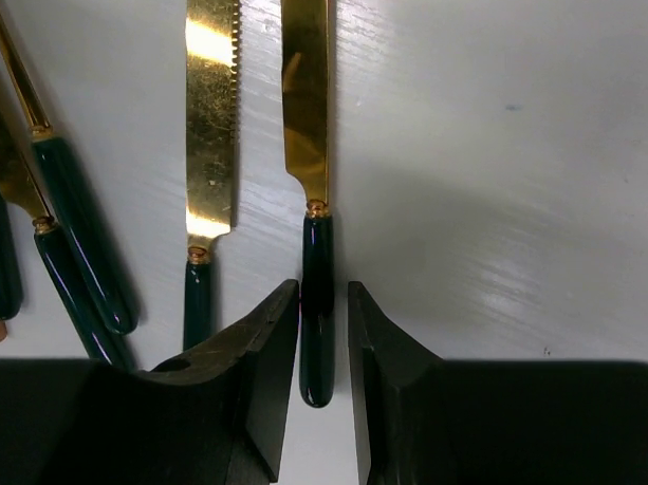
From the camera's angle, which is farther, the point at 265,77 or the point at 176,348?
the point at 176,348

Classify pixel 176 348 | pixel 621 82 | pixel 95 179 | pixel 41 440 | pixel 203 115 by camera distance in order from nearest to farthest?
pixel 41 440
pixel 621 82
pixel 203 115
pixel 95 179
pixel 176 348

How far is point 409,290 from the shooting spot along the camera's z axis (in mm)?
144

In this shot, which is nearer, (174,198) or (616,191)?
(616,191)

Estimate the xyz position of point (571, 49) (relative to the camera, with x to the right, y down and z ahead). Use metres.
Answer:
(0.064, -0.050, 0.104)

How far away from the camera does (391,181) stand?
0.129 meters

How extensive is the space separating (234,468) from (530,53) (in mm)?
119

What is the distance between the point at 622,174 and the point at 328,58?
0.090m

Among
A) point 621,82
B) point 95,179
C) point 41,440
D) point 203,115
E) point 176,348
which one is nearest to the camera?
point 41,440

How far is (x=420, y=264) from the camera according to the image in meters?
0.139

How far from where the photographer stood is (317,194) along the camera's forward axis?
5.25 inches

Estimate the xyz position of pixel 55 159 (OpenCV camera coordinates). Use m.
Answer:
(-0.093, -0.029, 0.146)

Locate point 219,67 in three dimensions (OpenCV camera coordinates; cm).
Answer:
(-3.2, -5.3, 12.5)

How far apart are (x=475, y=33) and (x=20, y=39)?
0.142 meters

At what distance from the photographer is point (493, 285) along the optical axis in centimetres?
13.7

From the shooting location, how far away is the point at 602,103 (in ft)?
0.352

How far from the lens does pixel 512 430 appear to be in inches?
1.19

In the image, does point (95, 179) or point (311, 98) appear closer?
point (311, 98)

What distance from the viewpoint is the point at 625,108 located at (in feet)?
0.350

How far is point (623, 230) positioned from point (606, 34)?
56mm

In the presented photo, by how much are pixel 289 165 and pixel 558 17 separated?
8.4 cm

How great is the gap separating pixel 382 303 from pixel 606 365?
116 mm

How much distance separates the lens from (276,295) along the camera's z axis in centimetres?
12.8
